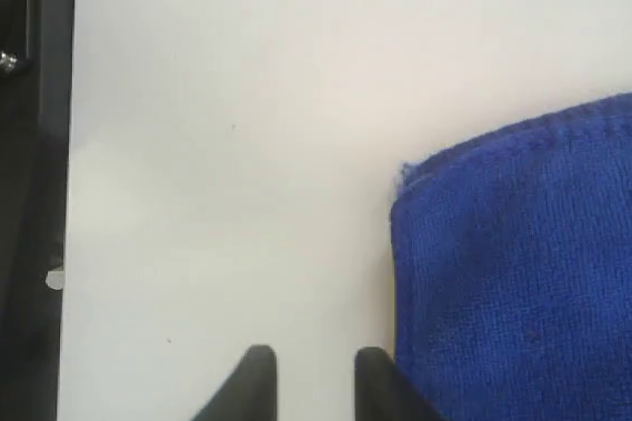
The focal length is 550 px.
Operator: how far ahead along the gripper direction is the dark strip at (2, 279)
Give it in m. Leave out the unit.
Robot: 0.131
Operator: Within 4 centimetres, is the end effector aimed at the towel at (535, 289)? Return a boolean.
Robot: false
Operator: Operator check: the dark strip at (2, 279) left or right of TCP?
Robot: left
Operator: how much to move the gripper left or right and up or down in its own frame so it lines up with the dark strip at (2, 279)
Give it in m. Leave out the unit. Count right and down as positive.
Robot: -0.141, 0.030
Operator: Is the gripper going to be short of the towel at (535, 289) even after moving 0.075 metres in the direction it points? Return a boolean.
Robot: false
